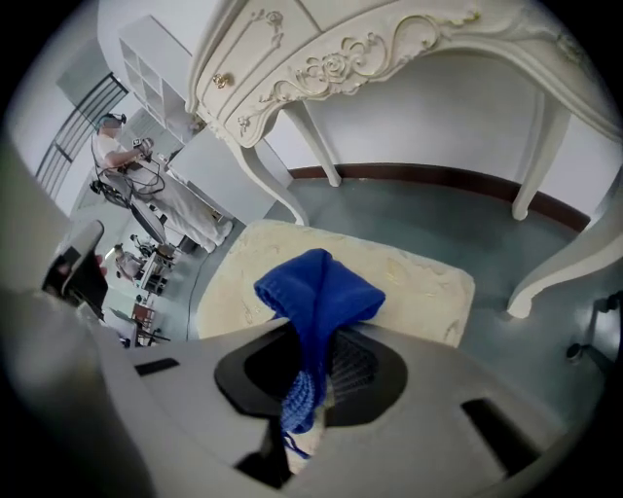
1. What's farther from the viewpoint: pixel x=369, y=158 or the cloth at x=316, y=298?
pixel x=369, y=158
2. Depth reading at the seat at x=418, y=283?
approx. 9.3 cm
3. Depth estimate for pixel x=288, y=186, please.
approx. 122.2 cm
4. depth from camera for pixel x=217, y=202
approx. 87.4 cm
